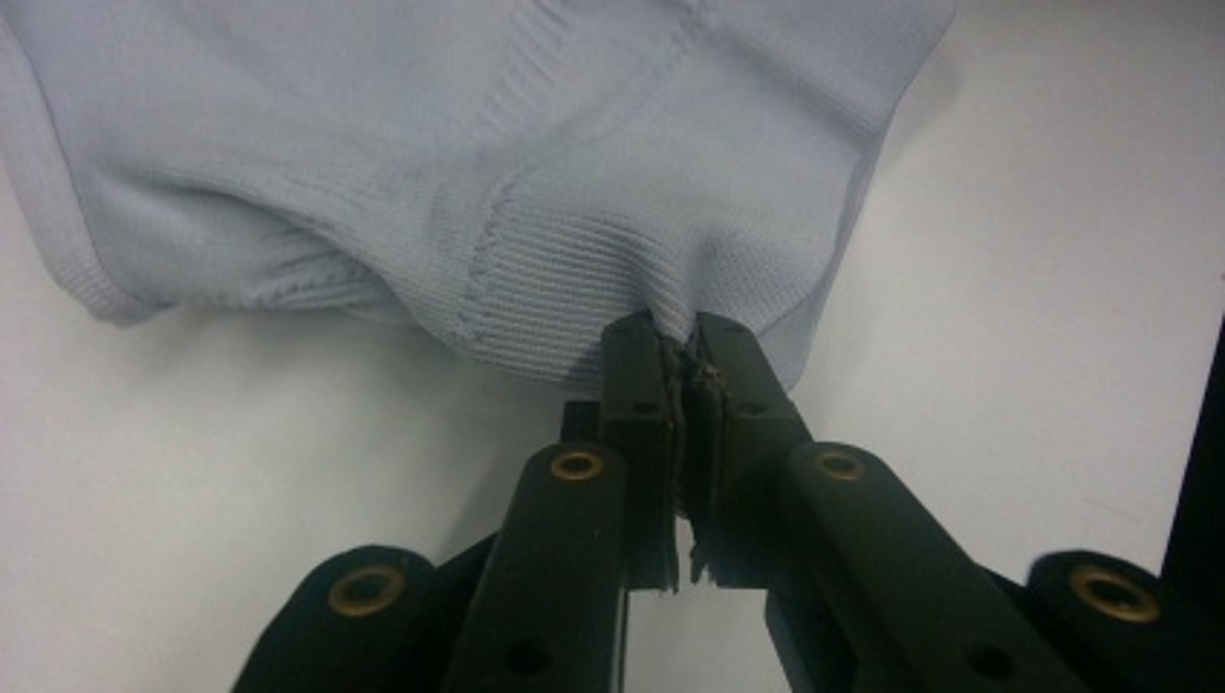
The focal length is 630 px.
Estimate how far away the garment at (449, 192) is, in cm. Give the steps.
Physical size ≈ 17.9 cm
Endpoints: (18, 192), (862, 192)
Apparent size = 862 − 18 = 844 px
Distance = focal length × physical size ÷ apparent size = 630 × 17.9 ÷ 844 = 13.4 cm
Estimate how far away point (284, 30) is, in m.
0.144
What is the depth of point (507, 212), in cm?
11.4
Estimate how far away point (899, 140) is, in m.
0.178
